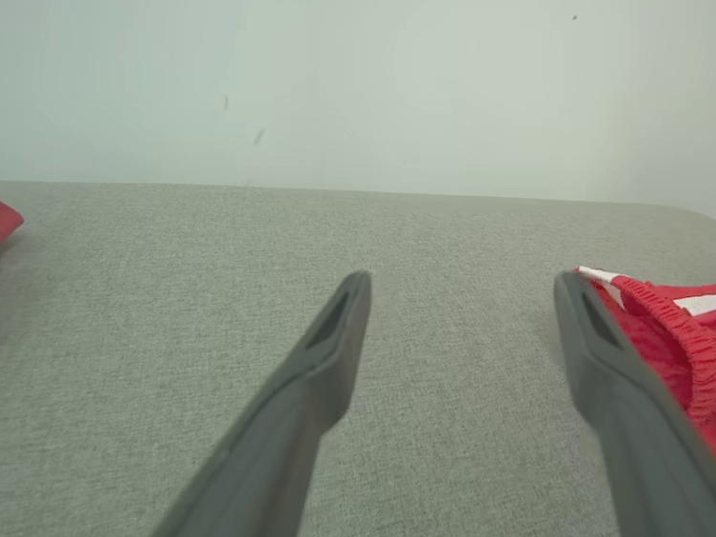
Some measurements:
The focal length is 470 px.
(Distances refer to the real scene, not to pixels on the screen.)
[INFO] the point at (390, 447)–the point at (106, 276) distance: 19.2 centimeters
[INFO] the point at (228, 477) ↔ the point at (61, 190) distance: 38.3 centimeters
[INFO] depth at the point at (61, 190): 38.4 centimeters
[INFO] the point at (228, 477) camera range: 6.6 centimeters
[INFO] line length the point at (188, 329) to the point at (63, 480): 8.6 centimeters
